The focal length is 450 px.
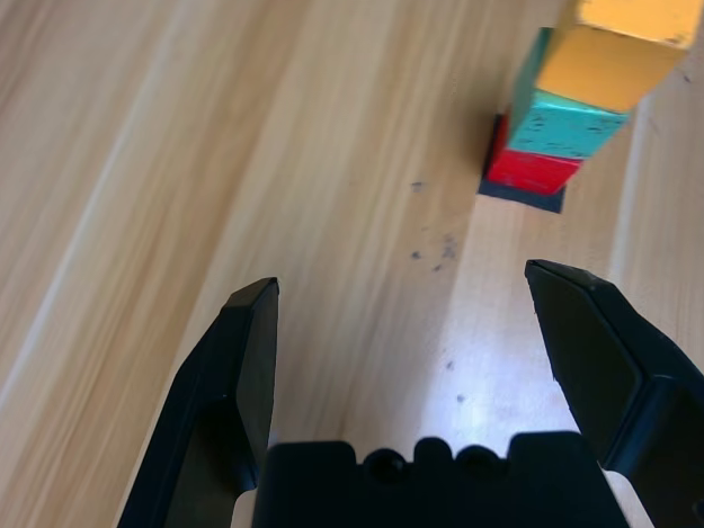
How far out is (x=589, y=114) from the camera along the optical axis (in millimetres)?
187

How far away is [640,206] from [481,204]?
91mm

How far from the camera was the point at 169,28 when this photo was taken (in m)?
0.31

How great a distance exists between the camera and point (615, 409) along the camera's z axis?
8.1 cm

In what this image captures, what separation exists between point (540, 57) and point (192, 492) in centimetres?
20.5

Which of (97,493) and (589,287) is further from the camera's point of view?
(97,493)

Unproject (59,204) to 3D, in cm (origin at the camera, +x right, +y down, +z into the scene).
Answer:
(-18.5, -3.8, 27.8)

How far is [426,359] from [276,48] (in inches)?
8.81

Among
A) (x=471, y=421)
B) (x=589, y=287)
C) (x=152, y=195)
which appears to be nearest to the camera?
(x=589, y=287)

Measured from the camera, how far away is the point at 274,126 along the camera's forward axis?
283mm

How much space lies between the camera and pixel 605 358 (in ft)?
0.28

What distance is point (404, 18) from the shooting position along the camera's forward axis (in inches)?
11.69

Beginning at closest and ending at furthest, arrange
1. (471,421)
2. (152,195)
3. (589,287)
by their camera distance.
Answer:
(589,287), (471,421), (152,195)

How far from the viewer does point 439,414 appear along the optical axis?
0.23m

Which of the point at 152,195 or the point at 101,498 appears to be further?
the point at 152,195

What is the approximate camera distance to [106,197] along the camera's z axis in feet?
0.91

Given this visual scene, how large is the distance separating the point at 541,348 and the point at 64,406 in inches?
10.53

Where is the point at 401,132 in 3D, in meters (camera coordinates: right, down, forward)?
(0.031, -0.082, 0.277)

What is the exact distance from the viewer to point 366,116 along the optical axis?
28.1cm

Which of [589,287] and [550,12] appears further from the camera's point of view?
[550,12]

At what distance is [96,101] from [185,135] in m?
0.07

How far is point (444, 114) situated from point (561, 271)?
196mm

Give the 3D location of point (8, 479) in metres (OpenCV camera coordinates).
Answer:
(-0.188, 0.118, 0.240)
